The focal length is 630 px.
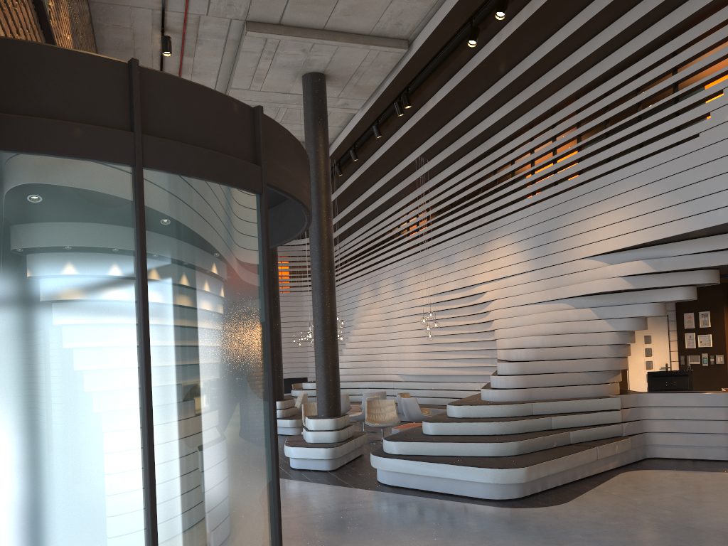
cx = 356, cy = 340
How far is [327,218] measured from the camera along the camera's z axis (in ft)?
31.5

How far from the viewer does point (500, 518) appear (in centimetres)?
606

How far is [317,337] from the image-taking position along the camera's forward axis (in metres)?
9.58

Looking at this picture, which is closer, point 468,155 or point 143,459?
point 143,459

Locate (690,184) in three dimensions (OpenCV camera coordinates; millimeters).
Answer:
(3850, -1802, 7225)

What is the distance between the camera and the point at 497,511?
633cm

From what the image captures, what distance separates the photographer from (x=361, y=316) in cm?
1825

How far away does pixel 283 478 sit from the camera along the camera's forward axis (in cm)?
858

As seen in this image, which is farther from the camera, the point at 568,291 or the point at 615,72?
the point at 568,291

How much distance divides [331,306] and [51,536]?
7610 mm

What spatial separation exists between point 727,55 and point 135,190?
705cm

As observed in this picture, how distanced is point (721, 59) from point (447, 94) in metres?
4.21

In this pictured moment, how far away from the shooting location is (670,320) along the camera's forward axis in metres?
11.1

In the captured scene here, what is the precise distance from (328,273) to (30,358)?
7603mm

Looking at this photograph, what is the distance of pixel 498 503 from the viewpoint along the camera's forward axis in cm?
667

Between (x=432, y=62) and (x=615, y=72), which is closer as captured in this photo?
(x=615, y=72)

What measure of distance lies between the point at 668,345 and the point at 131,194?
10815 millimetres

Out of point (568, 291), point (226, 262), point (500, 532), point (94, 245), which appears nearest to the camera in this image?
point (94, 245)

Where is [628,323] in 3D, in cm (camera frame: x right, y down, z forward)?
(372, -23, 859)

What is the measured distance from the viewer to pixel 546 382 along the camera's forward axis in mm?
8626

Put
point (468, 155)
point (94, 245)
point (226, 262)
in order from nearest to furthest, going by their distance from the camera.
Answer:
point (94, 245)
point (226, 262)
point (468, 155)

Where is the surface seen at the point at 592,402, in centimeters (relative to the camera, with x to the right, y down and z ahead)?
(316, 82, 840)

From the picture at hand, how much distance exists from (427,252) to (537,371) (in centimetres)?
589
